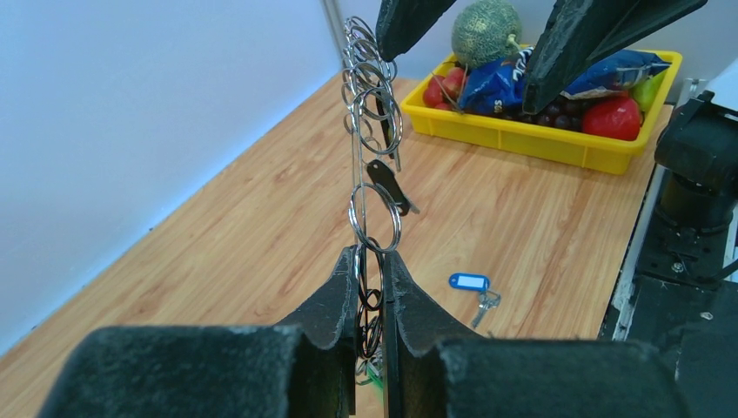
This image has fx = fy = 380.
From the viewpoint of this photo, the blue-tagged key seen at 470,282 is 45.1 cm away.
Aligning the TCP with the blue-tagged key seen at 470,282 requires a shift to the right.
